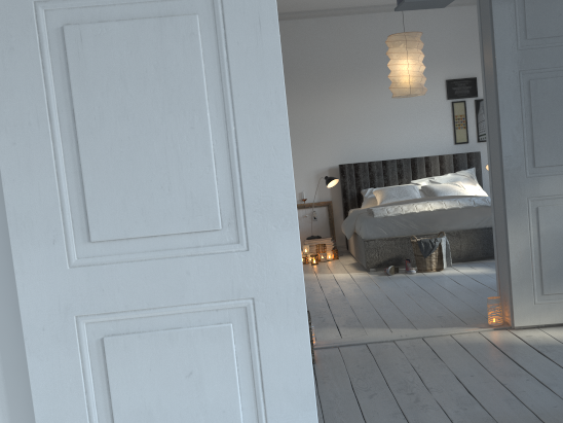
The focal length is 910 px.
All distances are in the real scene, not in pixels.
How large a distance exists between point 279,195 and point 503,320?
3669mm

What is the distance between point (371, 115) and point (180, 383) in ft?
29.1

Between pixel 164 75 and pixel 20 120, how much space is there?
1.13 feet

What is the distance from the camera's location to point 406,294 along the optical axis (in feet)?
23.1

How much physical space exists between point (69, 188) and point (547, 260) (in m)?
3.66

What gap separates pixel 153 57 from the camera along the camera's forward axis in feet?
7.02

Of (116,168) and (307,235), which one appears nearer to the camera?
(116,168)

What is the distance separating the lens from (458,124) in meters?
10.8

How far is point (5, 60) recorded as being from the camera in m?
2.14

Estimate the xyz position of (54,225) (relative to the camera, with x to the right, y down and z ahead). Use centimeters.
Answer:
(-52, 4, 216)

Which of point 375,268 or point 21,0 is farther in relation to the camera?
point 375,268

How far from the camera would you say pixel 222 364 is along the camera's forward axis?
2174mm

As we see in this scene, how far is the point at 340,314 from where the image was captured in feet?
21.2

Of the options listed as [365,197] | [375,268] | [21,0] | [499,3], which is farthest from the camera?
[365,197]

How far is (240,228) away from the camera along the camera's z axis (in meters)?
2.16

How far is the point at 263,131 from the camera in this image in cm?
215

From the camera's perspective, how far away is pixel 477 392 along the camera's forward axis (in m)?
3.96

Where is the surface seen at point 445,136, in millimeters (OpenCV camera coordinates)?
(1954, -893, 10836)

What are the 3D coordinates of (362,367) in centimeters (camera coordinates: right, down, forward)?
(42, 81, 469)

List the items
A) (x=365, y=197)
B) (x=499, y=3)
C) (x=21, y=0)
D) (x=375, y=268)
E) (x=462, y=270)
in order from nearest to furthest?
(x=21, y=0) → (x=499, y=3) → (x=462, y=270) → (x=375, y=268) → (x=365, y=197)

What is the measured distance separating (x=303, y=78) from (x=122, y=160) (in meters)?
8.78

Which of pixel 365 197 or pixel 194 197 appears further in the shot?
pixel 365 197

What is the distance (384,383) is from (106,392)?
2349 millimetres
